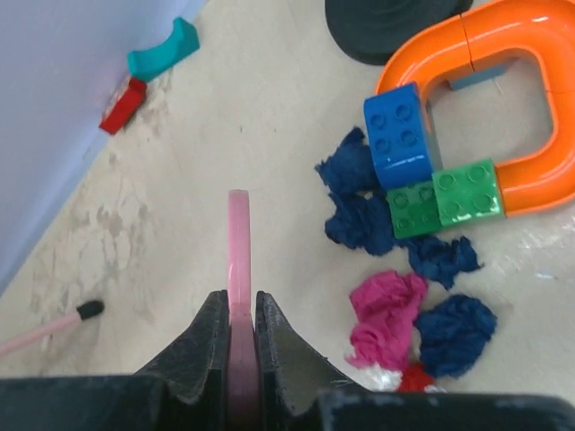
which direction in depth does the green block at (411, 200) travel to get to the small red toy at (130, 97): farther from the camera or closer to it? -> farther
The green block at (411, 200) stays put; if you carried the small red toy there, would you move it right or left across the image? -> right
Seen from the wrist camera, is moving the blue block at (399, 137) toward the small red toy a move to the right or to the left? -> left
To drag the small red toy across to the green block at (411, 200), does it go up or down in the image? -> down
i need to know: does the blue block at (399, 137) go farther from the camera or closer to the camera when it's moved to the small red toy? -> farther
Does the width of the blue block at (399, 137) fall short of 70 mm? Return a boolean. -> true
